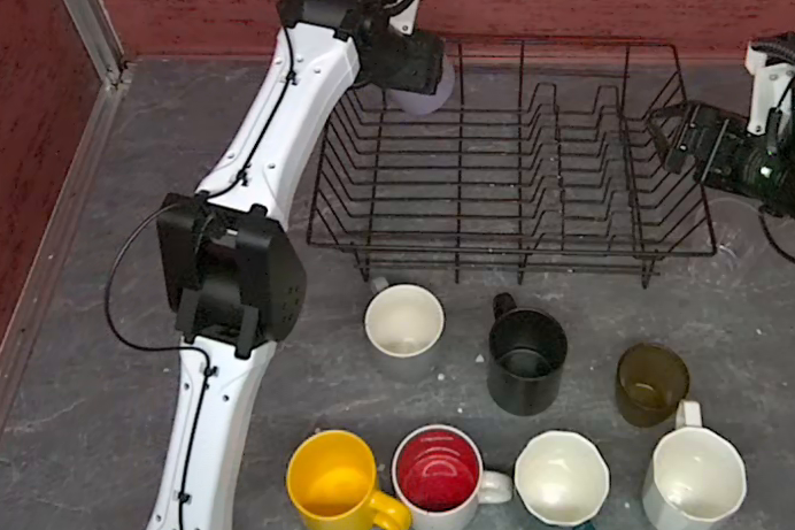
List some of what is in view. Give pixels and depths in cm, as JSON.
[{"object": "black mug", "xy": [526, 348], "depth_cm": 91.3}, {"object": "white mug green handle", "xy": [563, 477], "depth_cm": 82.5}, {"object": "yellow mug", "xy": [332, 476], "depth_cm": 84.0}, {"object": "white mug red inside", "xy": [440, 474], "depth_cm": 85.6}, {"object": "white mug grey outside", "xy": [400, 319], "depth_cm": 90.9}]
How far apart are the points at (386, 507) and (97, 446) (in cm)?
34.1
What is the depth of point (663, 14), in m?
1.202
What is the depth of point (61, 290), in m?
1.011
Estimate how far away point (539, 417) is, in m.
0.898
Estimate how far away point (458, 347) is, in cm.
95.3
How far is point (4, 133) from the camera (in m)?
1.000
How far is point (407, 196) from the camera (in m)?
1.080
